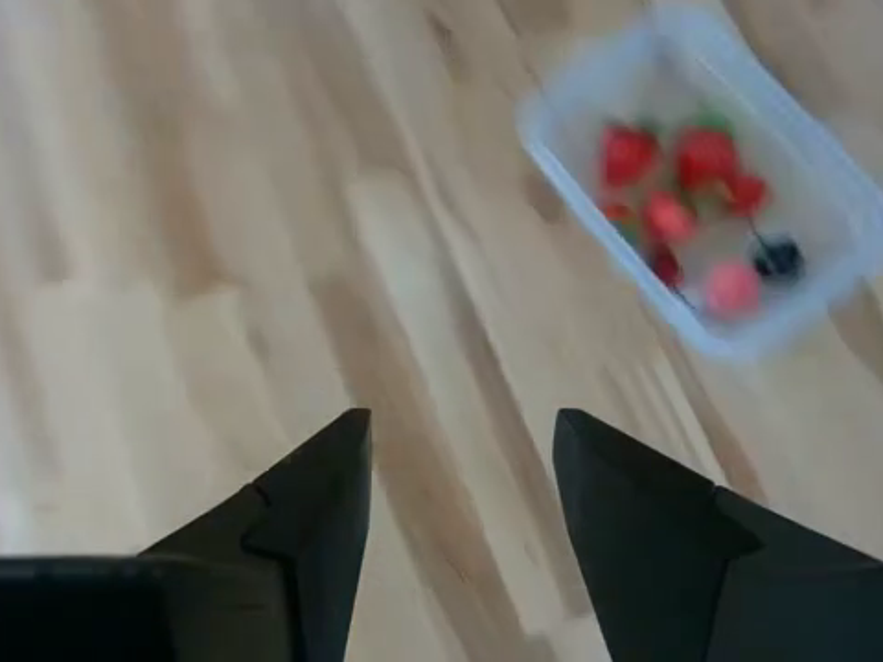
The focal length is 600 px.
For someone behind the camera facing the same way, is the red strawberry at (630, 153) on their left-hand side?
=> no
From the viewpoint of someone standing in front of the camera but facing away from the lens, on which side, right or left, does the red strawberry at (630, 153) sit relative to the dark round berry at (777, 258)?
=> left
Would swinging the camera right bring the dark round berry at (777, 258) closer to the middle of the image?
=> yes
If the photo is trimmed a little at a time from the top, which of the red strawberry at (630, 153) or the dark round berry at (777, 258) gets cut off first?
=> the red strawberry
